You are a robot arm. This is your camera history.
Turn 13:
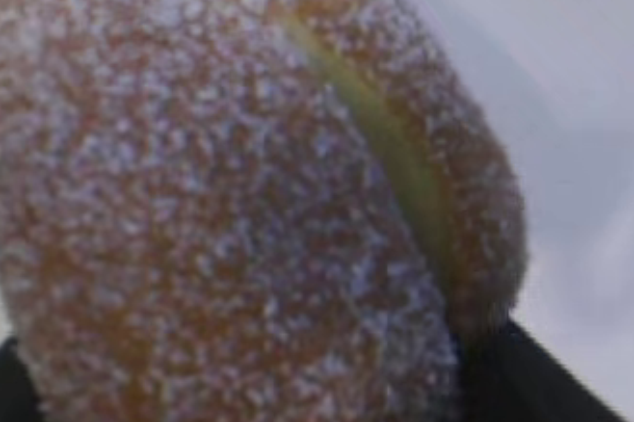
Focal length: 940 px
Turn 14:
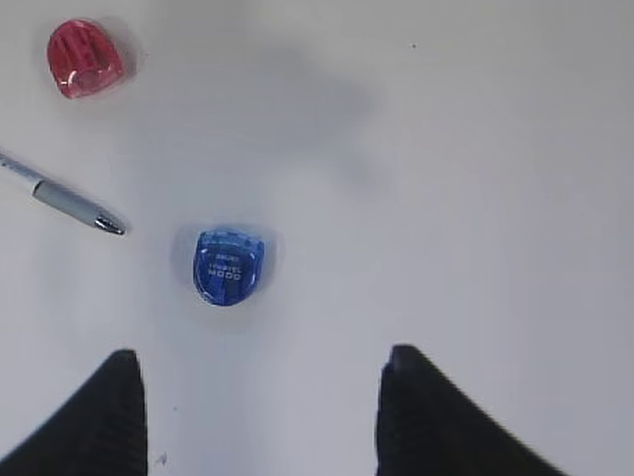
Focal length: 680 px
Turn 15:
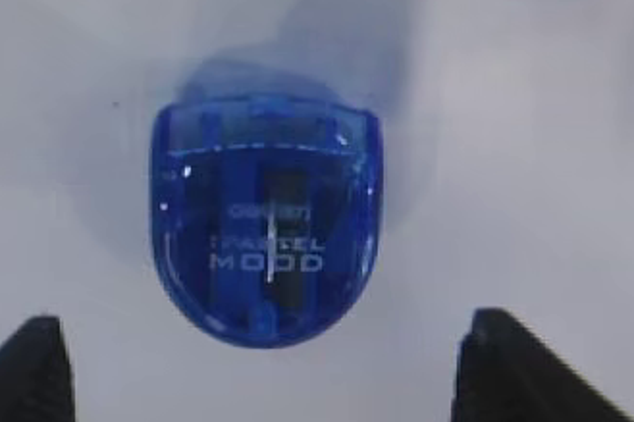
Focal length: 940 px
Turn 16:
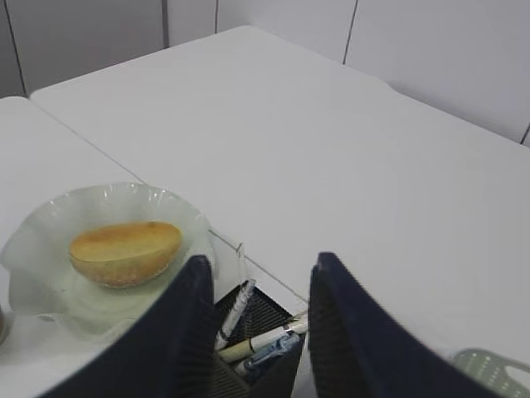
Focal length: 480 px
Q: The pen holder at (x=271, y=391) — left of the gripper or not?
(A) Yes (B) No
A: B
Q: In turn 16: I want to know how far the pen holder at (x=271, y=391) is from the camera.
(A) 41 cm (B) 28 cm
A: A
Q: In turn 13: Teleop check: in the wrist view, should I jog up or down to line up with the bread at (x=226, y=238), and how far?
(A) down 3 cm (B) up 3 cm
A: B
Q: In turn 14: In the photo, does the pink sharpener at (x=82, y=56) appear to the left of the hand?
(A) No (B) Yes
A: B
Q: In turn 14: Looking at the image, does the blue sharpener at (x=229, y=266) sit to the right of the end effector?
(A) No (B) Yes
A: A
